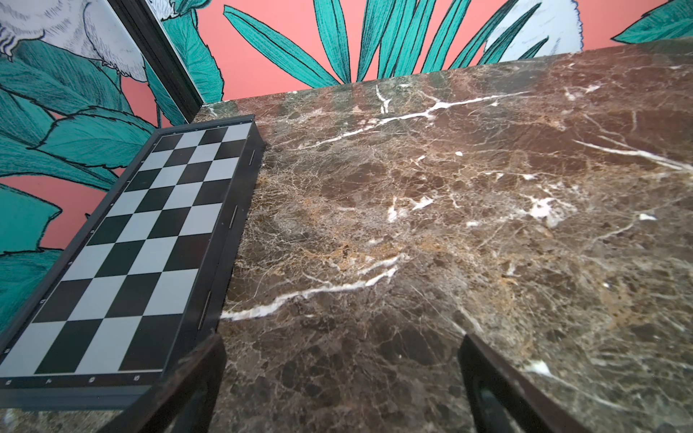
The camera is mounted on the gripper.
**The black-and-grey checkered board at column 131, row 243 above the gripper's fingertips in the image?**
yes

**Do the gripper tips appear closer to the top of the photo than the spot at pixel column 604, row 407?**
yes

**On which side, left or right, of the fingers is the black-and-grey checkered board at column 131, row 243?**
left

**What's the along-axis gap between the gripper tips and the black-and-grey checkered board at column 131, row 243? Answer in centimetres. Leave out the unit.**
9.4

